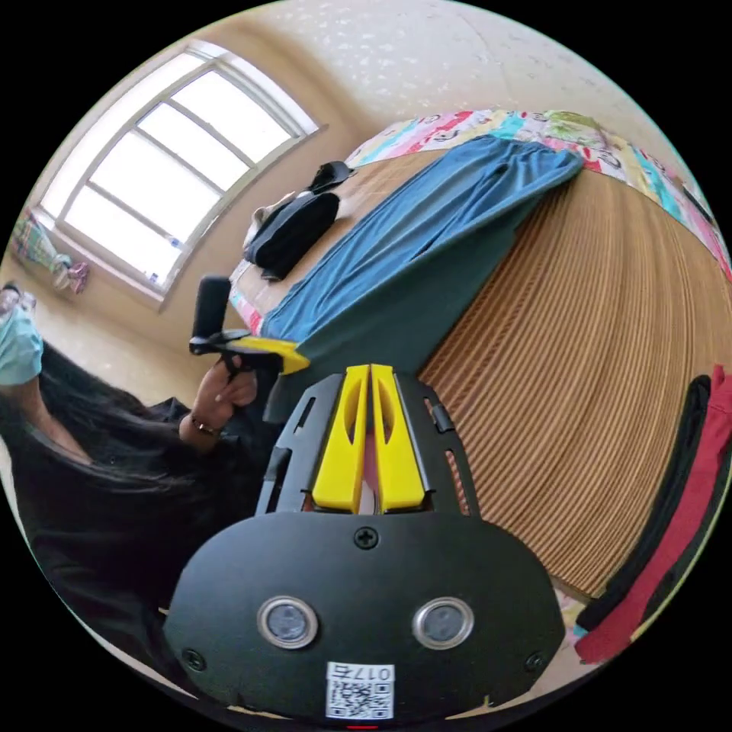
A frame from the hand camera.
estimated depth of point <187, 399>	115.5cm
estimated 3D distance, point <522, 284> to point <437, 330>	15.3cm
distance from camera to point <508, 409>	21.2cm
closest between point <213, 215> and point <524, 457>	Point <524, 457>
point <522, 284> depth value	24.6cm
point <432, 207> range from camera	39.3cm
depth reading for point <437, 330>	27.9cm
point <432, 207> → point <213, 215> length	171.7cm
